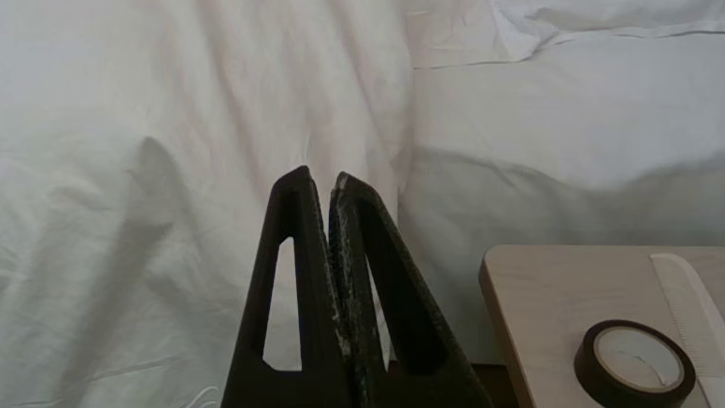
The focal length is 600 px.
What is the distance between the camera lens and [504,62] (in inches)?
19.80

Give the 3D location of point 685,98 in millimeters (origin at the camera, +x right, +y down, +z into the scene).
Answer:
(246, -81, 501)

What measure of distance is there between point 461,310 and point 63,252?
33.2 cm

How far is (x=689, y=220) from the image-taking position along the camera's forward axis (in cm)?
50.7

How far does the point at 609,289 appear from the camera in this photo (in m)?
0.42

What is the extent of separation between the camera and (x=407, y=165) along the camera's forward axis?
0.43m

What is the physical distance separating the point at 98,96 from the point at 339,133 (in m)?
0.15

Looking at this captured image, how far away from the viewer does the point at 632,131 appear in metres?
0.48

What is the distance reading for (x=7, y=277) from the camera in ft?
1.08

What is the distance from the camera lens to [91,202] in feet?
1.06

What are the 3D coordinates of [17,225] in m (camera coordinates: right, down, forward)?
(-0.198, 0.012, 0.324)

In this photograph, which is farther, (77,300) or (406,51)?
(406,51)

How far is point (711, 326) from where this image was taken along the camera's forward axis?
403 millimetres

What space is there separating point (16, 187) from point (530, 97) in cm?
37.1

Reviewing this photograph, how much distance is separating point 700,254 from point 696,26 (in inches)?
8.28

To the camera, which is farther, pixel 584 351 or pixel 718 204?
pixel 718 204

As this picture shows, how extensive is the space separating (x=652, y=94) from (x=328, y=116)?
270 mm

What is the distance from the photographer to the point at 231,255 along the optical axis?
32.9cm

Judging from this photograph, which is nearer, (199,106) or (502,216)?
(199,106)

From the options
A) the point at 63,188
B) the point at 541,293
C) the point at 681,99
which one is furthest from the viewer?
the point at 681,99

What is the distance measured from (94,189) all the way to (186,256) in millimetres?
64

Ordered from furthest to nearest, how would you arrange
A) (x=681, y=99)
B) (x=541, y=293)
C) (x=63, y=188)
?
1. (x=681, y=99)
2. (x=541, y=293)
3. (x=63, y=188)

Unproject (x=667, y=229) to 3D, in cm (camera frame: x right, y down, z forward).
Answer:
(23.7, 2.1, 50.6)
